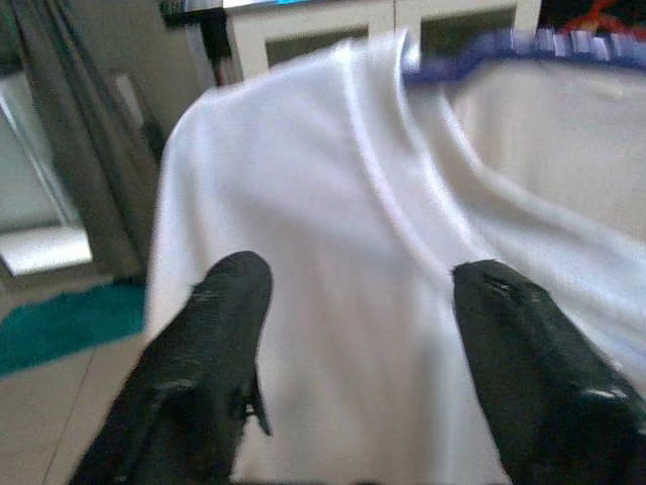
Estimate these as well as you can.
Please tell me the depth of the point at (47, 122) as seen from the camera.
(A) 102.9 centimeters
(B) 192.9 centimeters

(A) 102.9 centimeters

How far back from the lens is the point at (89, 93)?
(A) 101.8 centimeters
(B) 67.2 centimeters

(A) 101.8 centimeters

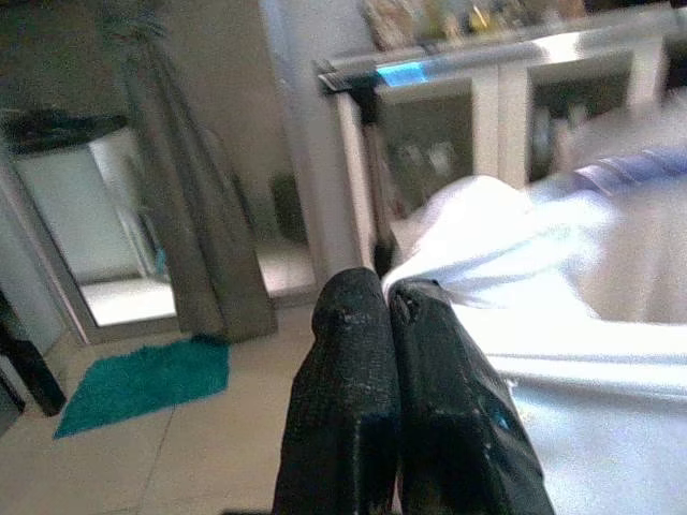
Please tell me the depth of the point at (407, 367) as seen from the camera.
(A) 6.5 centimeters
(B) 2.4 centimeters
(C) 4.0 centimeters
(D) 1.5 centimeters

(A) 6.5 centimeters

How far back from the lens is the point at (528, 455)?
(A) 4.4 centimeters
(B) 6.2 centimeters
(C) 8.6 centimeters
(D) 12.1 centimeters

(B) 6.2 centimeters

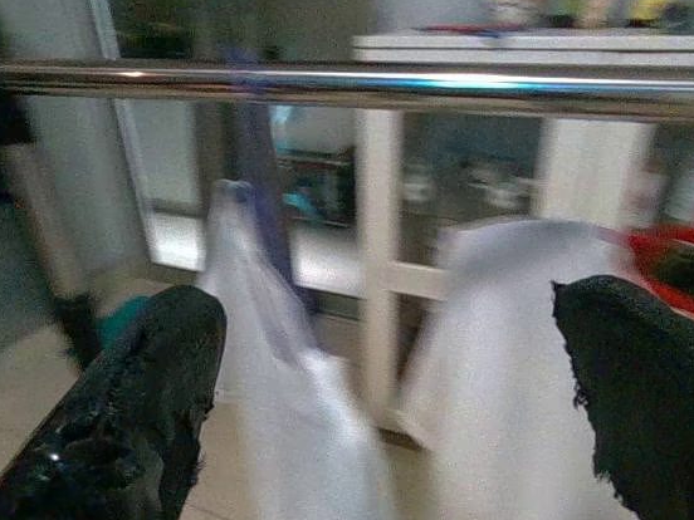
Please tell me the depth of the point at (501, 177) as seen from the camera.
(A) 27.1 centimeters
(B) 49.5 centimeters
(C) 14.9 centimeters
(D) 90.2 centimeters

(D) 90.2 centimeters

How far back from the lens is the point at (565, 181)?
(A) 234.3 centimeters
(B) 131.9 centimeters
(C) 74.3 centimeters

(C) 74.3 centimeters

